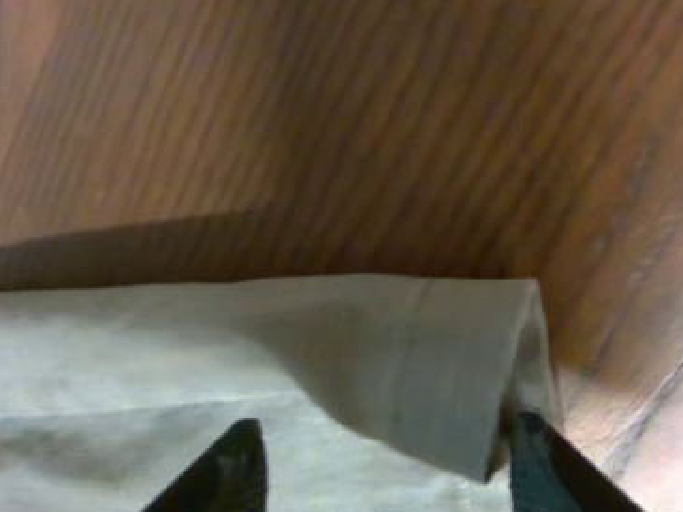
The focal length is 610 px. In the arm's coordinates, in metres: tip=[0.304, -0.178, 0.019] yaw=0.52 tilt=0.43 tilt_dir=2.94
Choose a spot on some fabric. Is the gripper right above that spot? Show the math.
Fabric: pixel (2, 415)
Going straight down, the gripper lands at: (432, 395)
Error right in the picture ~ -0.120 m
Error up in the picture ~ -0.023 m
Picture right, in the arm's axes = (cos(yaw), sin(yaw)) = (cos(0.52), sin(0.52)) = (0.868, 0.497)
Picture up, in the arm's axes = (-sin(yaw), cos(yaw)) = (-0.497, 0.868)
Move = error right * picture right + error up * picture up = -0.120 * (0.868, 0.497) + (-0.023) * (-0.497, 0.868) = (-0.093, -0.080) m
New position = tip + move = (0.304, -0.178) + (-0.093, -0.080) = (0.211, -0.258) m
Distance to move = sqrt((-0.093)**2 + (-0.080)**2) = 0.123 m
Lined up (within 0.02 m)? 0.123 >= 0.02, so no
